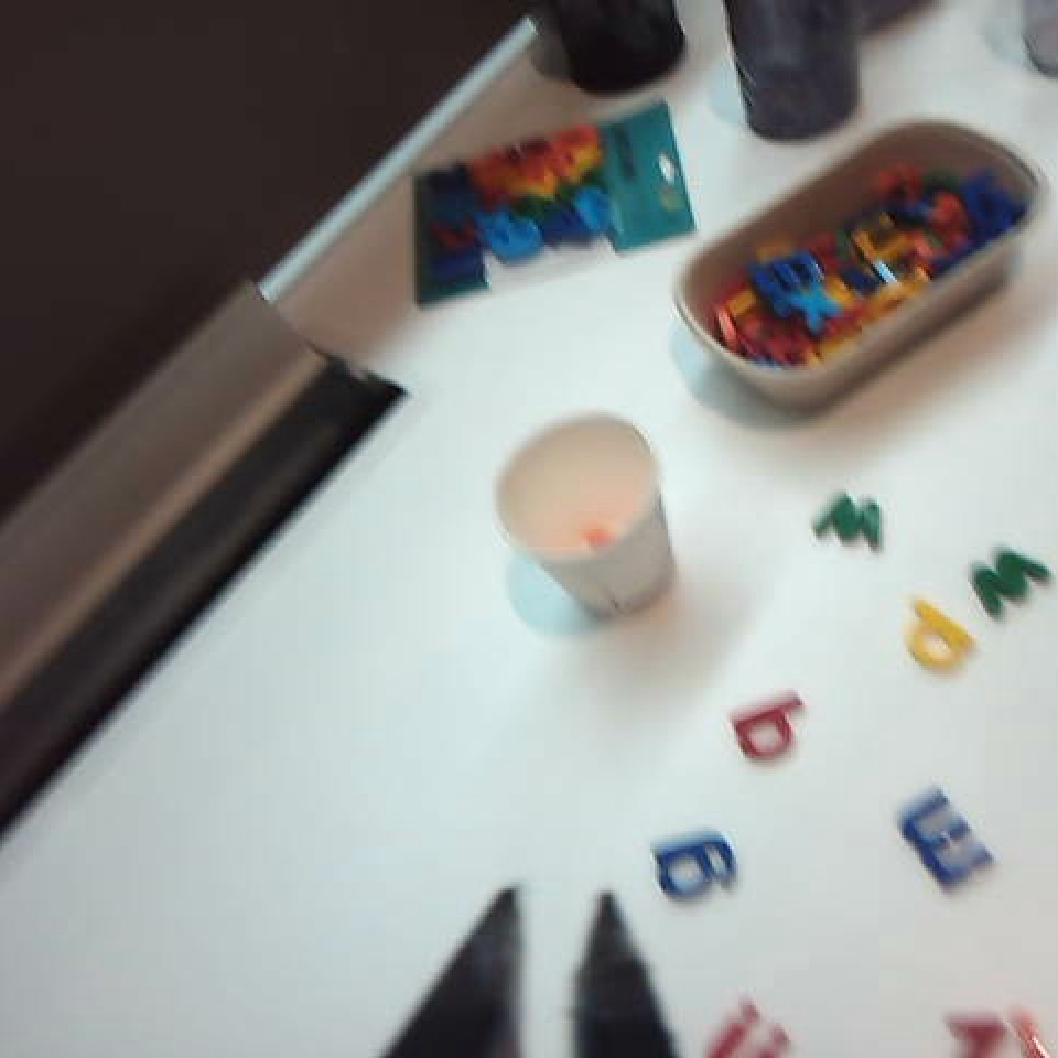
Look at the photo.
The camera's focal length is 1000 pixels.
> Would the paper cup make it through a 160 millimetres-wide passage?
yes
